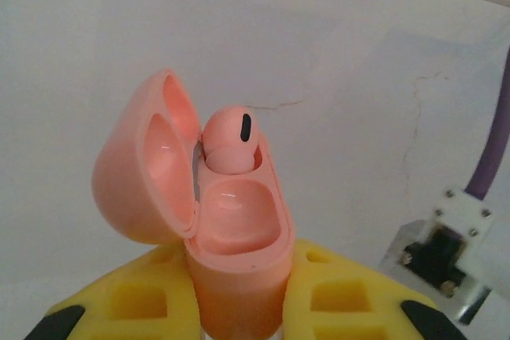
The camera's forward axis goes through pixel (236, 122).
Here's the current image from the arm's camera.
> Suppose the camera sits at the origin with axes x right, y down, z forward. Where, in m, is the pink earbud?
-0.002, 0.003, 0.095
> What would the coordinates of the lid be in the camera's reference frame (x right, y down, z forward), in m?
-0.015, 0.008, 0.061
